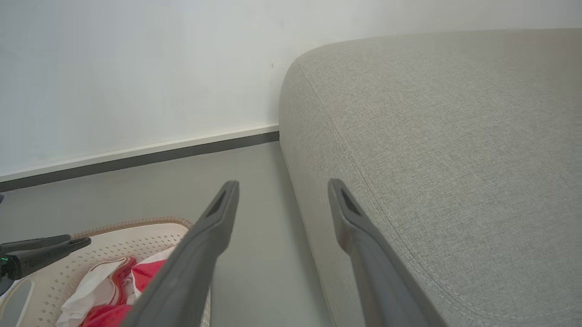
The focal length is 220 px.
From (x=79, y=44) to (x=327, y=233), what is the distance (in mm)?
624

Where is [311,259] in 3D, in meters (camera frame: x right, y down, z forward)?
(0.045, 0.179, 0.504)

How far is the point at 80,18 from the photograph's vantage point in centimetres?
40.9

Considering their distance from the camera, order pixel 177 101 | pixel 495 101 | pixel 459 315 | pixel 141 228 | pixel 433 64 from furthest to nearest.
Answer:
pixel 177 101 > pixel 141 228 > pixel 433 64 > pixel 495 101 > pixel 459 315

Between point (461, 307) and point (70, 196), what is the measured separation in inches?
34.90

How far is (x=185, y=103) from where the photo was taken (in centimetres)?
58.5

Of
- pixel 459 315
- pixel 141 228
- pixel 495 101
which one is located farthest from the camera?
pixel 141 228

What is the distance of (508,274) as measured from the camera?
16.4 centimetres

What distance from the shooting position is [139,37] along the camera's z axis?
45.9 centimetres

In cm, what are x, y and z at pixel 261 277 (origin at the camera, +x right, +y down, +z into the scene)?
(-6.6, 21.1, 48.3)

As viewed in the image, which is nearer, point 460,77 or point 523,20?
point 460,77

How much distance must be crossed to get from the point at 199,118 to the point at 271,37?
0.29m

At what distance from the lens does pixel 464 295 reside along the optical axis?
0.553 ft

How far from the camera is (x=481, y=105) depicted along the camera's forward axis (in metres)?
0.25

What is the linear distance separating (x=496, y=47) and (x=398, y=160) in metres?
0.31

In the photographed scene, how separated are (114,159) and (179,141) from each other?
0.655ft

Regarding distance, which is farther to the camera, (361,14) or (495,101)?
(361,14)

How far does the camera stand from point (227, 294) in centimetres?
46.3

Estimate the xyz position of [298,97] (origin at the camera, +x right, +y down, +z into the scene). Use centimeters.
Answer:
(1.3, -14.8, 39.3)

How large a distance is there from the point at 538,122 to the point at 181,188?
713 millimetres

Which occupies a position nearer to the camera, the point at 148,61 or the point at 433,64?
the point at 433,64

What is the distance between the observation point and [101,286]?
0.39 meters

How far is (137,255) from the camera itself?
0.47 m
